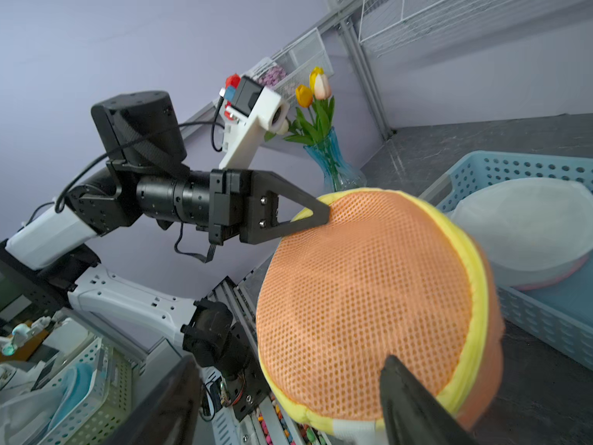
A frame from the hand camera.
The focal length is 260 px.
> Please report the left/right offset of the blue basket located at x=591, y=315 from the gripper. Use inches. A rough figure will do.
Best guess: 13 in right.
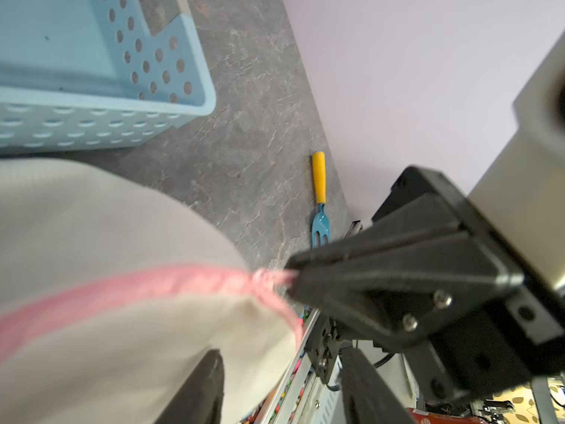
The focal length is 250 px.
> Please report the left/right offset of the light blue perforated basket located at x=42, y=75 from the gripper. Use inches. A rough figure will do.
Best guess: 6 in left.
